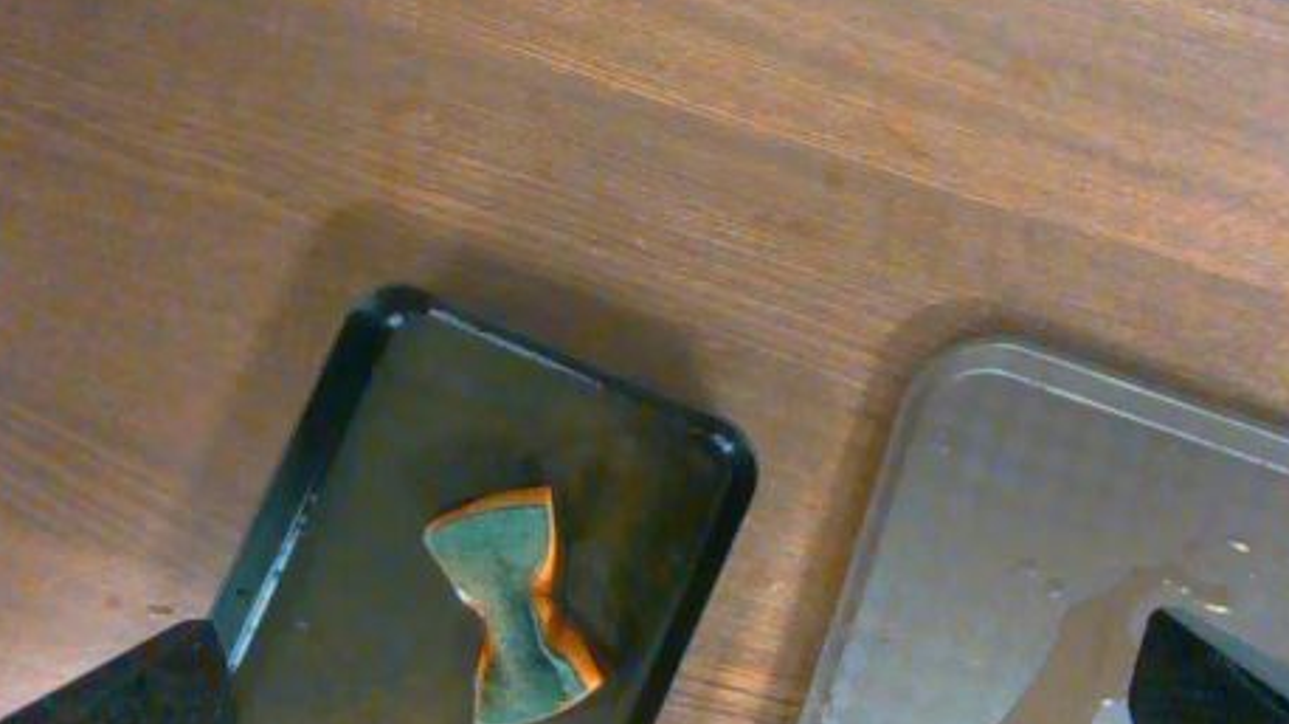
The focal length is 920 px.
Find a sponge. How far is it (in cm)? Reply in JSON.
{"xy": [513, 646], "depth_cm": 38.8}
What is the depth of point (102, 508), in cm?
41.7
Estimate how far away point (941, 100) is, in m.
0.447
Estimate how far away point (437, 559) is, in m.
0.391
